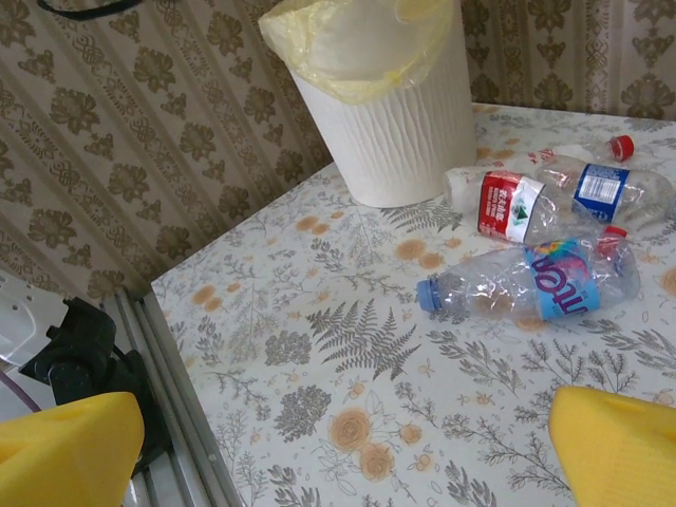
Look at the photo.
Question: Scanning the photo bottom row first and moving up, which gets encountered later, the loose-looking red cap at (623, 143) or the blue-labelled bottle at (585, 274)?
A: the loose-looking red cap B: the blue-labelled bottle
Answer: A: the loose-looking red cap

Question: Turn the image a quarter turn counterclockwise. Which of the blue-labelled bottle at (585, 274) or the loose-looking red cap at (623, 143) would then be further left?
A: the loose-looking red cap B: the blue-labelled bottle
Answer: A: the loose-looking red cap

